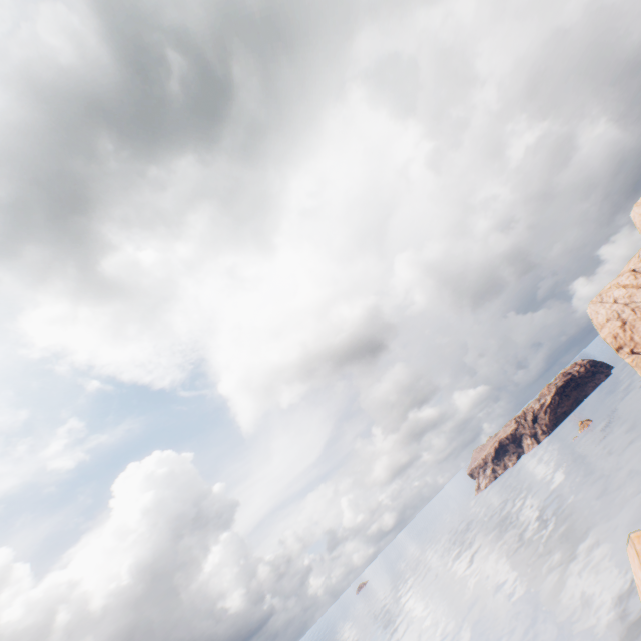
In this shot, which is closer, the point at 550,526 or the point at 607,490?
the point at 607,490

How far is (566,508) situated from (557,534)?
995 cm

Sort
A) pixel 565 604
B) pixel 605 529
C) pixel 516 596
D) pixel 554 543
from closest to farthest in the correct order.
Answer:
pixel 565 604 → pixel 605 529 → pixel 516 596 → pixel 554 543

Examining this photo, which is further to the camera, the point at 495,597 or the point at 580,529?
the point at 495,597

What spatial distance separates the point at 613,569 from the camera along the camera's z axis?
49.7 m

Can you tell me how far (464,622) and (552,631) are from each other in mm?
34711

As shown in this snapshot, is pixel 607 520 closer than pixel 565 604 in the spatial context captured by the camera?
No

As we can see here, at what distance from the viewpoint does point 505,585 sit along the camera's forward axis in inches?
2901

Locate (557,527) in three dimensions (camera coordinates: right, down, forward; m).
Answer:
(55.75, 48.68, 75.44)

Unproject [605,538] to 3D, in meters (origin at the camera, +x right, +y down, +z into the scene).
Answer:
(51.07, 39.04, 57.44)

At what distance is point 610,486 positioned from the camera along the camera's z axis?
70.6m

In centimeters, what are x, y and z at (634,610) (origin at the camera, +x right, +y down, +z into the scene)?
(4004, 3698, 4088)

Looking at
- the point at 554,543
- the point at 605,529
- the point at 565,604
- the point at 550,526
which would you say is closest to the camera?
the point at 565,604

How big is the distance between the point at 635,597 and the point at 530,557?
37.9 meters

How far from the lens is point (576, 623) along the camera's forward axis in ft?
154

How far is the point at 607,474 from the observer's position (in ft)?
250

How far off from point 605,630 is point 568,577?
17.5 metres

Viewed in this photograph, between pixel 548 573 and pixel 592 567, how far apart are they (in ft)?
40.7

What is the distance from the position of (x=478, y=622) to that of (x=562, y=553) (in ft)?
80.1

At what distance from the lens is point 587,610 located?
155ft

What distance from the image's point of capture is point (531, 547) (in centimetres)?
7819

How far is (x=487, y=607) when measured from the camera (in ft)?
237

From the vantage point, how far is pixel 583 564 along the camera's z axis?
56.6 meters
